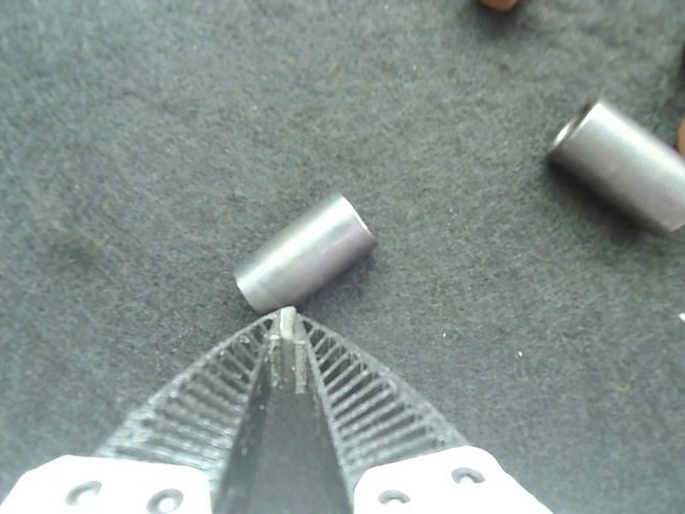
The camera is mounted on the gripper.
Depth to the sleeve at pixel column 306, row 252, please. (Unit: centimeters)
13.9 cm.
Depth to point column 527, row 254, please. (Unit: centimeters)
15.3 cm.
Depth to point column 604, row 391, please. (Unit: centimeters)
15.4 cm.
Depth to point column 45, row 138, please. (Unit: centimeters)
15.3 cm.
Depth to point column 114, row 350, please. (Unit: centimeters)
15.6 cm.
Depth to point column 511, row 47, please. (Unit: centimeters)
14.8 cm.
